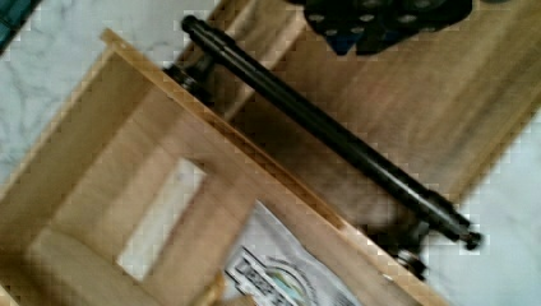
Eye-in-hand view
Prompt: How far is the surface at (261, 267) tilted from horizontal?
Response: ~18 degrees.

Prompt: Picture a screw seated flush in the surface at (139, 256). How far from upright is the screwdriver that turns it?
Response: ~2 degrees.

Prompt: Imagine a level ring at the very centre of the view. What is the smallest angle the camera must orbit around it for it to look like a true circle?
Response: ~12 degrees.

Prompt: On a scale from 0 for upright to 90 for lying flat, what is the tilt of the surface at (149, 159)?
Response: ~89 degrees.

